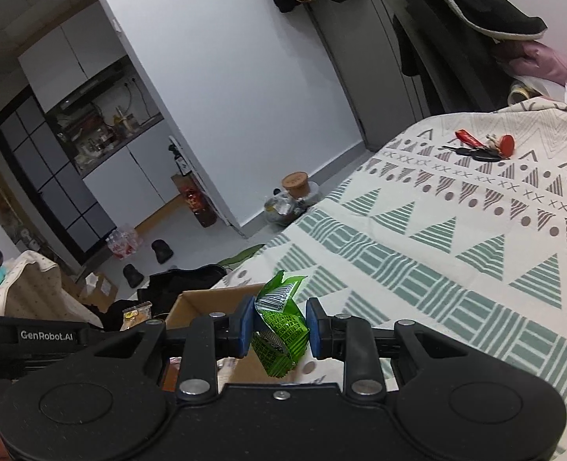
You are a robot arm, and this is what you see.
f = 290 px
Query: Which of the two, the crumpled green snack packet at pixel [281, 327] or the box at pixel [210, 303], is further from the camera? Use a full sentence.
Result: Of the crumpled green snack packet at pixel [281, 327] and the box at pixel [210, 303], the one farther from the camera is the box.
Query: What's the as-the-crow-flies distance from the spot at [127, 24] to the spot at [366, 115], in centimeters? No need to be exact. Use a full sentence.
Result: From the spot at [127, 24] to the spot at [366, 115] it is 139 cm.
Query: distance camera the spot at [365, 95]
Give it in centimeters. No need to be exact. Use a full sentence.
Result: The distance from the camera to the spot at [365, 95] is 148 cm.
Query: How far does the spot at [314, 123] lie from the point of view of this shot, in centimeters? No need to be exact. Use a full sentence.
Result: The distance from the camera to the spot at [314, 123] comes out to 157 cm.
